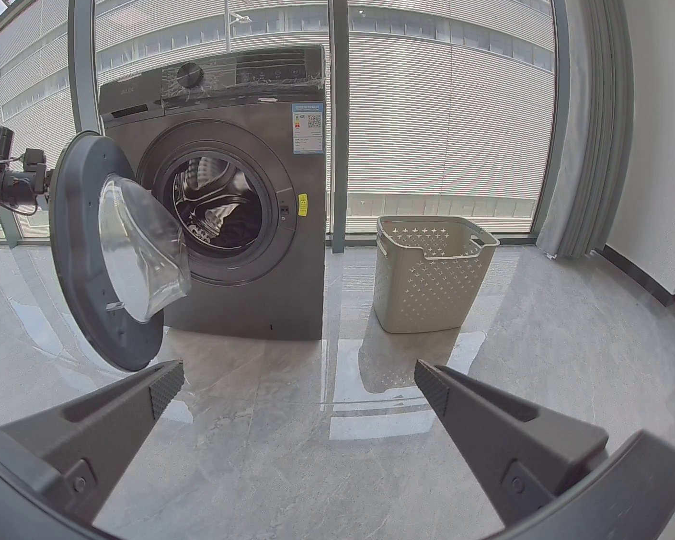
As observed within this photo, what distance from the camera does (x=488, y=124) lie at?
116.9 cm

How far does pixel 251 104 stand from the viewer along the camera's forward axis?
0.431m

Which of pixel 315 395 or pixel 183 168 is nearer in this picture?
pixel 183 168

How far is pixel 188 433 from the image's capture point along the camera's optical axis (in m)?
0.511

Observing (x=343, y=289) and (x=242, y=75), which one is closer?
(x=242, y=75)

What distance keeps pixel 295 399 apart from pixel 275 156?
2.070 ft

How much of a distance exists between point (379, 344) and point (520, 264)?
111.1 cm

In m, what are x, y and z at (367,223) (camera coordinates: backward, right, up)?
(-1.431, 0.175, 0.268)

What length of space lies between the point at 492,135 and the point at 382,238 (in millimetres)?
1090

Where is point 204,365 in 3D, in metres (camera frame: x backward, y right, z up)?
(-0.696, -0.404, -0.314)

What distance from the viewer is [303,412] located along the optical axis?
2.043 ft

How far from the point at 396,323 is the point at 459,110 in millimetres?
1134

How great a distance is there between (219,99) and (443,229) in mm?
873

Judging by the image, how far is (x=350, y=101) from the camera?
3.423 feet

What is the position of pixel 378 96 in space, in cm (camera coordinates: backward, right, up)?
(-104.3, 23.0, 83.0)

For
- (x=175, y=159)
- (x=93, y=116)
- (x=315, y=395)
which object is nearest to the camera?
(x=175, y=159)

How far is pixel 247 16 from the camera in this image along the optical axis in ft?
2.486

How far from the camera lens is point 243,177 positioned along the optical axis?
0.542 meters

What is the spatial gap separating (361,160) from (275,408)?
1.151 metres

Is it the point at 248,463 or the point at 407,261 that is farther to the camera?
the point at 407,261

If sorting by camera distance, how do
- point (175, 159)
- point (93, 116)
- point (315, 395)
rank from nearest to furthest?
point (175, 159) < point (315, 395) < point (93, 116)

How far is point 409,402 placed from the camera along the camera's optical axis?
2.181 ft

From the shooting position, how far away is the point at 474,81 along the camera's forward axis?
1.027 m
